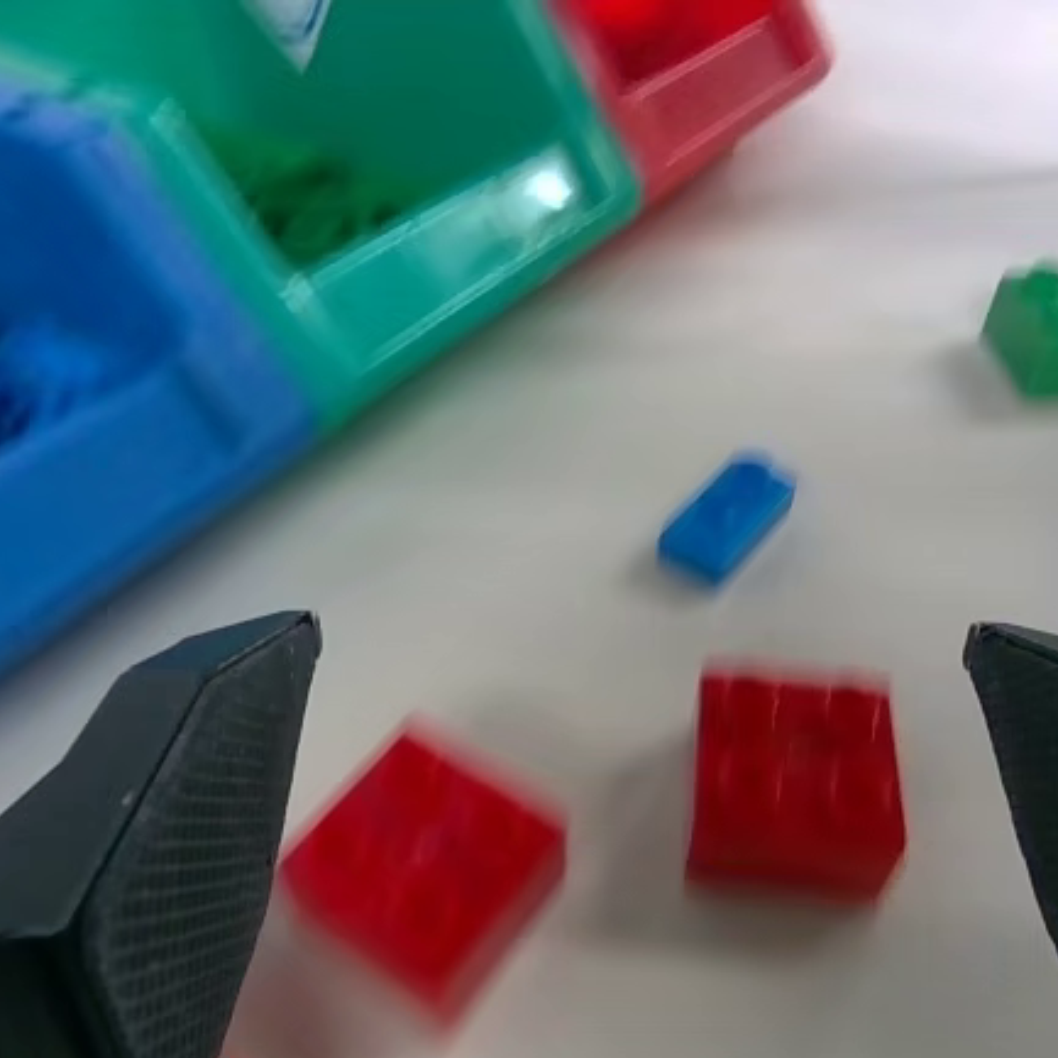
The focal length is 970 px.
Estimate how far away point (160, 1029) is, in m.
0.064
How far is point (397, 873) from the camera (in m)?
0.134
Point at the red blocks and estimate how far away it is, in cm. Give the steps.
Position in the image: (800, 775)
Edges: (793, 894), (807, 677)
Size in pixels = sqrt((807 - 793)**2 + (894 - 677)**2) = 217 px
Physical size ~ 3.5 cm
Distance = focal length * physical size / size in pixels = 970 * 3.5 / 217 = 15.6 cm
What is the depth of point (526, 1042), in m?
0.131
